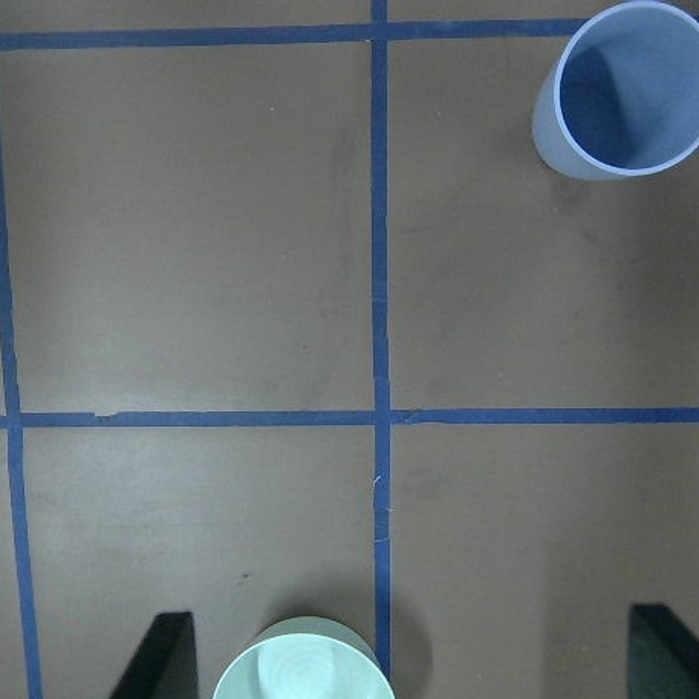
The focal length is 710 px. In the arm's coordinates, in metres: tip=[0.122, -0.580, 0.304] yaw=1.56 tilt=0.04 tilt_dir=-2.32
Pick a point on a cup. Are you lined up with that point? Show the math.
Cup: at (629, 100)
Going straight down, the gripper lands at: (389, 416)
Error right in the image: about 0.144 m
Error up in the image: about 0.190 m
Image right, in the arm's axes = (cos(yaw), sin(yaw)) = (cos(1.56), sin(1.56)) = (0.011, 1.000)
Image up, in the arm's axes = (-sin(yaw), cos(yaw)) = (-1.000, 0.011)
Move = error right * image right + error up * image up = 0.144 * (0.011, 1.000) + 0.190 * (-1.000, 0.011) = (-0.188, 0.146) m
Target = tip + move = (0.122, -0.580) + (-0.188, 0.146) = (-0.066, -0.434) m
Distance to move = sqrt((-0.188)^2 + 0.146^2) = 0.238 m
Lined up (within 0.02 m)? 0.238 >= 0.02, so no
